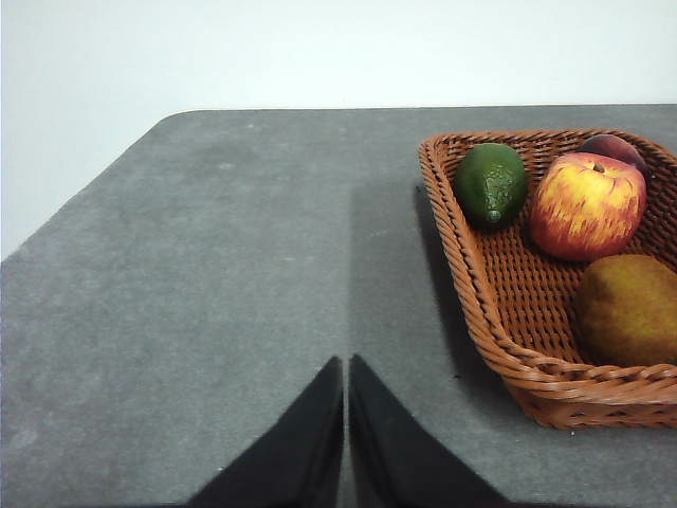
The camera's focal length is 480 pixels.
Depth to the surface at x=346, y=404, please. Report lengths in cm. Number only.
=> 25.2
Let me check the distance from the surface at x=482, y=243 to the surface at x=346, y=404. Report lengths in cm. Number only.
=> 17.6
Can you tell how far the surface at x=406, y=146 is from the camera, in cm? Number only.
=> 57.2
